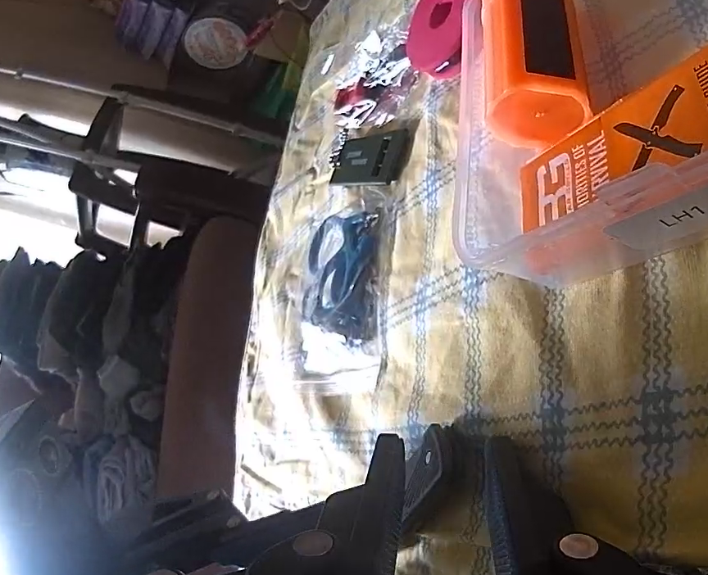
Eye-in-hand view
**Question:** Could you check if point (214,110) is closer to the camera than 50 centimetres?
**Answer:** no

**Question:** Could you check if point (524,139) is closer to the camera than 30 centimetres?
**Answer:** yes

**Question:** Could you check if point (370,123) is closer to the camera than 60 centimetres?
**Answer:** yes

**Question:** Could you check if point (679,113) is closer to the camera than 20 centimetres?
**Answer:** yes

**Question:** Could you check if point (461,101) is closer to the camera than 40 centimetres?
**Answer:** yes

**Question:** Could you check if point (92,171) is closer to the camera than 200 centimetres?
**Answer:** yes

